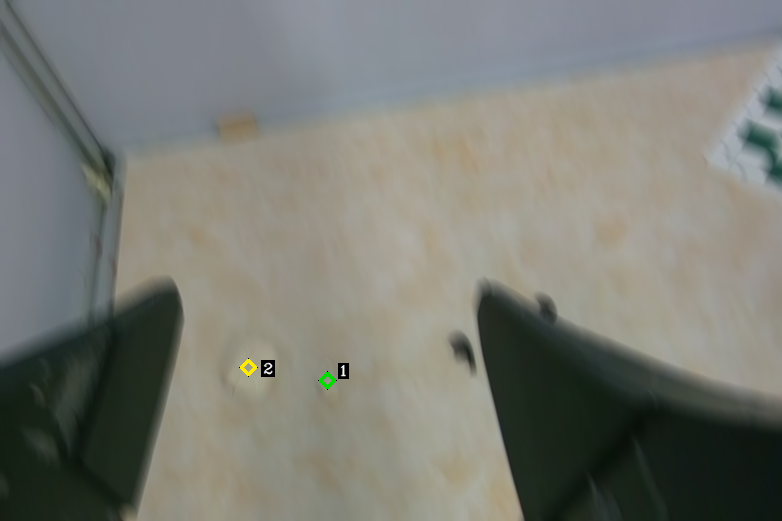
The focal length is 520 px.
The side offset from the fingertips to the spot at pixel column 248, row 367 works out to 7.3 cm to the left.
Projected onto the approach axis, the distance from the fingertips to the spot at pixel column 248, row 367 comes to 14.3 cm.
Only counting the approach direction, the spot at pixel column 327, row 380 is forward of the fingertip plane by 13.3 cm.
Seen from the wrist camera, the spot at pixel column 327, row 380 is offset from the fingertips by 0.4 cm to the right.
